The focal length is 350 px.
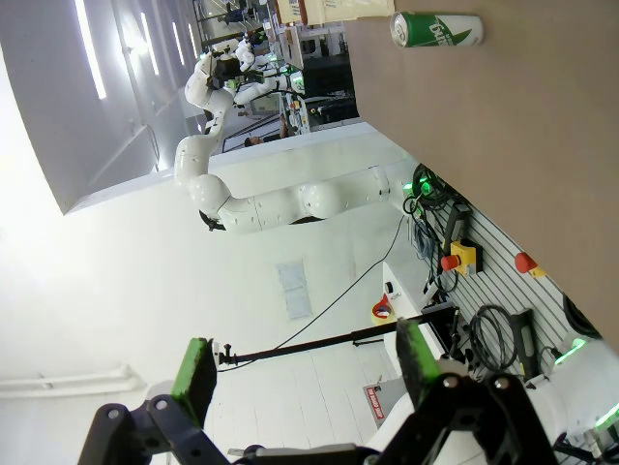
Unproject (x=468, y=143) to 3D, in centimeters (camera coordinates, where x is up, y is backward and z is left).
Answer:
(16.6, -54.9, -27.8)

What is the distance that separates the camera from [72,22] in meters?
2.304

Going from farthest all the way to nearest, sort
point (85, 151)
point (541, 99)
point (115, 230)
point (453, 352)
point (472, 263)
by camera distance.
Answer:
point (85, 151), point (115, 230), point (453, 352), point (472, 263), point (541, 99)

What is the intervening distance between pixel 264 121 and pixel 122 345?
573.9 centimetres

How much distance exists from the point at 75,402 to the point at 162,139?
3.750 metres

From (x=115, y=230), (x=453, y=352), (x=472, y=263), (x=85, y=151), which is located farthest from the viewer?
(x=85, y=151)

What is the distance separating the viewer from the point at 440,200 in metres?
0.942

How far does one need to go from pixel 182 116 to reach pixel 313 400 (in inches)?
220.29

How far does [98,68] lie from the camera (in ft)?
9.438

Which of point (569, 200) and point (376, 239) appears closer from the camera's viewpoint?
point (569, 200)

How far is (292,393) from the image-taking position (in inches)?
116.04

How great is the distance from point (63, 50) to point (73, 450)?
3.764 metres

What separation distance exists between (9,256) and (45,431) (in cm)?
210.3

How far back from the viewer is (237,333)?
278.4 centimetres

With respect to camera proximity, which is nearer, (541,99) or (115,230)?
(541,99)

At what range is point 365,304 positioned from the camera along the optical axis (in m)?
2.782

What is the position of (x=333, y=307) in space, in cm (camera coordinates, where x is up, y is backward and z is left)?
(-55.3, -277.1, -19.2)

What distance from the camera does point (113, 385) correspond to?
2.902m

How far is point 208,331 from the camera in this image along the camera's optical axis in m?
2.716

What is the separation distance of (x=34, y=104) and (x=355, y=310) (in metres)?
2.955

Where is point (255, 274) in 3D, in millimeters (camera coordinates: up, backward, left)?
(-257, -2487, 387)

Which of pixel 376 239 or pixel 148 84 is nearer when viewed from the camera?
pixel 376 239

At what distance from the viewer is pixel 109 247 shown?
7.116 ft
